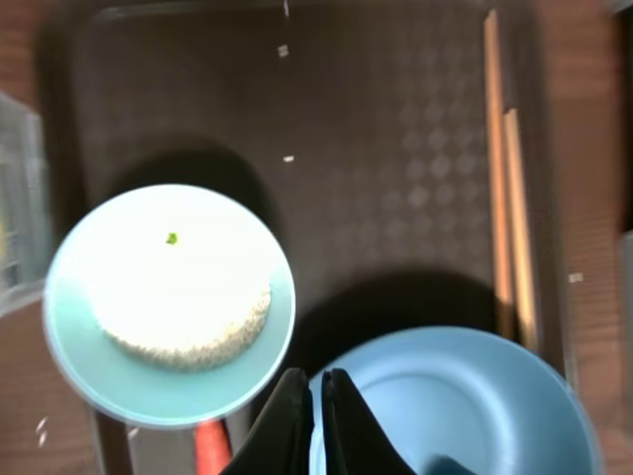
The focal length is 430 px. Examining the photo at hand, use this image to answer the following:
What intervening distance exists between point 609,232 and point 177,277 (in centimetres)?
28.7

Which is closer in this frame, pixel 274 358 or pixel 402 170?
pixel 274 358

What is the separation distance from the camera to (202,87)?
254mm

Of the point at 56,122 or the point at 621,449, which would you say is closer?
the point at 56,122

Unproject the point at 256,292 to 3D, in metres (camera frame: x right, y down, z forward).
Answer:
(-0.035, 0.032, 0.248)

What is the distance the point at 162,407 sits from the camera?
9.11 inches

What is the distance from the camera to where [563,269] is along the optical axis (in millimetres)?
289

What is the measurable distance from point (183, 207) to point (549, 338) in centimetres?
24.5

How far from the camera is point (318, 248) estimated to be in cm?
26.6

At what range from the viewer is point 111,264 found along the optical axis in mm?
233

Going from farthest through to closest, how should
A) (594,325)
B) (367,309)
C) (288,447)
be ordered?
(594,325) > (367,309) > (288,447)

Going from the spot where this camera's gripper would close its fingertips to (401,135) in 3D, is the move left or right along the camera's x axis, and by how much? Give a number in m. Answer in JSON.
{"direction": "right", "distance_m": 0.055}

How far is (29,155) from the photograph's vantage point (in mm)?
219

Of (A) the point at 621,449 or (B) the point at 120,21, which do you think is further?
(A) the point at 621,449

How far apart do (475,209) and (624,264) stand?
0.11m

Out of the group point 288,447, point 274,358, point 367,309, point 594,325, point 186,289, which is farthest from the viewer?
point 594,325

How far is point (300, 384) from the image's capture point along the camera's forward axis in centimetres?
8.4

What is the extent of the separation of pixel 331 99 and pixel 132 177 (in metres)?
0.13

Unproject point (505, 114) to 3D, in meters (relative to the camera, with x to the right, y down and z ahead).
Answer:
(0.122, -0.080, 0.275)

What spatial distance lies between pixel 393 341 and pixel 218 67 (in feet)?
0.62

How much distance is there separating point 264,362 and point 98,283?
3.87 inches

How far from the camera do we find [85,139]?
24.6 centimetres

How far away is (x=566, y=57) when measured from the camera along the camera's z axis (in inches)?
11.22

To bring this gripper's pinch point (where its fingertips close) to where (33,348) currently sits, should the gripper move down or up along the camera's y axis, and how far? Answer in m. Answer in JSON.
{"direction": "down", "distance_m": 0.031}

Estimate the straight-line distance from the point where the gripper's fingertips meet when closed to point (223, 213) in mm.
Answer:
154

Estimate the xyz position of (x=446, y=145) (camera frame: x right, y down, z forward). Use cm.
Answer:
(8.3, -5.9, 27.4)

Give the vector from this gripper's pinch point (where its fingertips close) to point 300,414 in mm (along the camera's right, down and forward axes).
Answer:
(-2, -4, -23)
